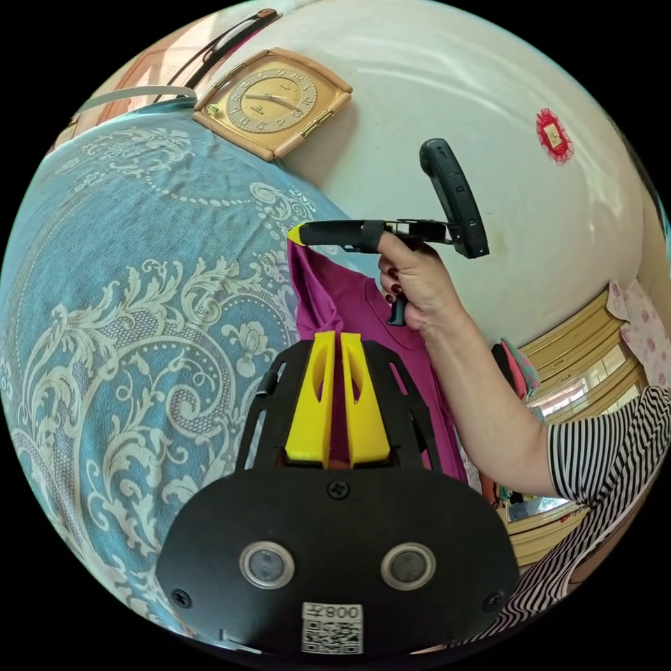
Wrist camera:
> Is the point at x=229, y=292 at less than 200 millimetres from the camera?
Nope.
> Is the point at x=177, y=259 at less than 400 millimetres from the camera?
Yep.
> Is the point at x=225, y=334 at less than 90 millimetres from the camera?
Nope.
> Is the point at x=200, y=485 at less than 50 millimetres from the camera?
Nope.
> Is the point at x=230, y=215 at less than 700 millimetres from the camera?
Yep.
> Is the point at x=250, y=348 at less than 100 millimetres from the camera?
Nope.
